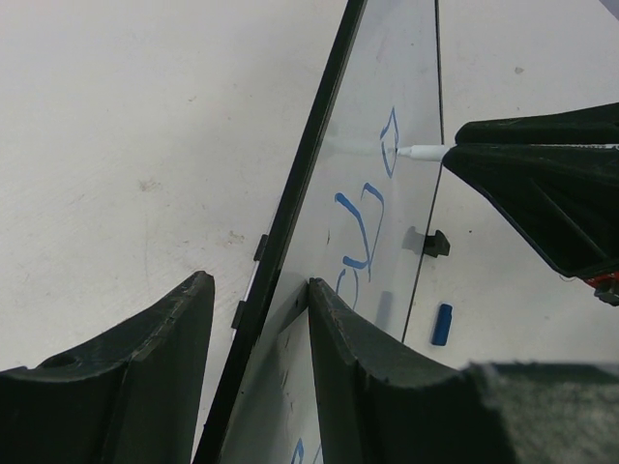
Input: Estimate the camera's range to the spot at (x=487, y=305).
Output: 44.1 centimeters.
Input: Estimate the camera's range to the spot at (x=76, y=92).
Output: 40.1 centimeters.
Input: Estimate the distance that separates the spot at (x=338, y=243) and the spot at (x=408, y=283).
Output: 20.3 centimeters.
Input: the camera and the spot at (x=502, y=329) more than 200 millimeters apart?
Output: Yes.
